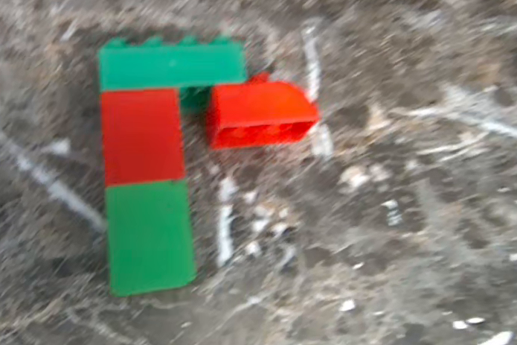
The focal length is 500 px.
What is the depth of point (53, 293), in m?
0.211
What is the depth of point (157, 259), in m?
0.194
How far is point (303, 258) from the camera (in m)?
0.241
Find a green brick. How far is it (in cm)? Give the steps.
Pixel: (149, 220)
Edge pixels: (107, 242), (191, 233)
Size in the image = sqrt((191 - 107)**2 + (242 - 233)**2) = 84 px
Physical size ~ 3.2 cm
Distance from the camera = focal length * physical size / size in the image = 500 * 3.2 / 84 = 19.0 cm
